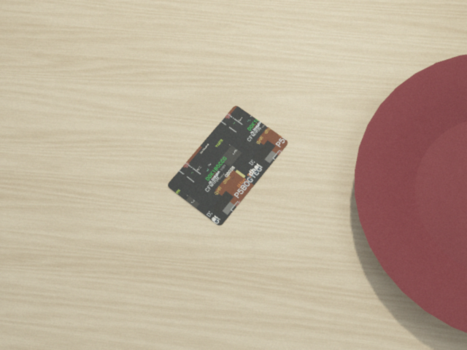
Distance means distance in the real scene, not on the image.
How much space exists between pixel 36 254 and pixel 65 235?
0.026 m

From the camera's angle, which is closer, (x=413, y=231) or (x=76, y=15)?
(x=413, y=231)

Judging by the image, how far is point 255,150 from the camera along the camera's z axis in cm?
49.8

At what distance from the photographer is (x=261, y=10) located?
1.772 feet

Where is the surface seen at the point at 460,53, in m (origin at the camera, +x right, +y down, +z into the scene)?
(0.182, -0.097, 0.513)

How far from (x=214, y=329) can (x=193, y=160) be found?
130mm

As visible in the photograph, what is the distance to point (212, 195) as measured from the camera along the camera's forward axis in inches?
19.26

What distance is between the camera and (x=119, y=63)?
0.534 meters

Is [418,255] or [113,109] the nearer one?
[418,255]

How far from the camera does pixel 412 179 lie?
18.78 inches

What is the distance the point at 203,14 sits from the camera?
543 mm

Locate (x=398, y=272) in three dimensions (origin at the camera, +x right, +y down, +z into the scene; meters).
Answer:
(0.113, 0.067, 0.440)

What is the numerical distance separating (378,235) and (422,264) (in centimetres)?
3.7

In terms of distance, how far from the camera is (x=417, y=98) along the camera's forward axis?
485 millimetres

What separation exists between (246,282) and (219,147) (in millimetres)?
108

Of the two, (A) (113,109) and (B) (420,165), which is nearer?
(B) (420,165)

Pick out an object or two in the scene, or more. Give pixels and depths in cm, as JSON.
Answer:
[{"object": "card", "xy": [228, 165], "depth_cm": 49.6}]

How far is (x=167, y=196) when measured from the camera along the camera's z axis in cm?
49.3
